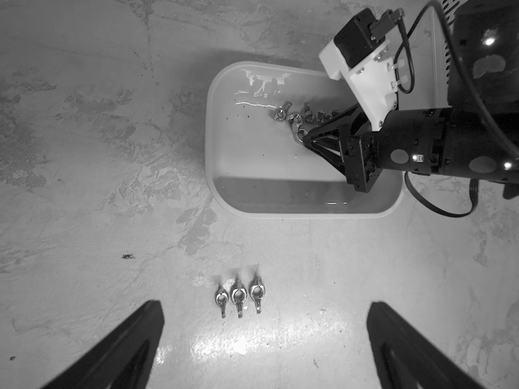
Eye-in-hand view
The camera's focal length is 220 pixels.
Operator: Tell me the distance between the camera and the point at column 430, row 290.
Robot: approx. 0.331 m
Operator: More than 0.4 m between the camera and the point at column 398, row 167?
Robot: no
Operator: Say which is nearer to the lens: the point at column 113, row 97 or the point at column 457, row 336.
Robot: the point at column 113, row 97
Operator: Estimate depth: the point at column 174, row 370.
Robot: approx. 0.254 m
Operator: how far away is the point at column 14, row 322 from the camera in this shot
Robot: approx. 0.231 m
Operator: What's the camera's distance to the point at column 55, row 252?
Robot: approx. 0.244 m
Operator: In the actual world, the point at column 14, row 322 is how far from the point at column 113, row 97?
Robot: approx. 0.243 m
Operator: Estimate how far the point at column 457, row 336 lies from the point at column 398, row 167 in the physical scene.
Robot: approx. 0.319 m
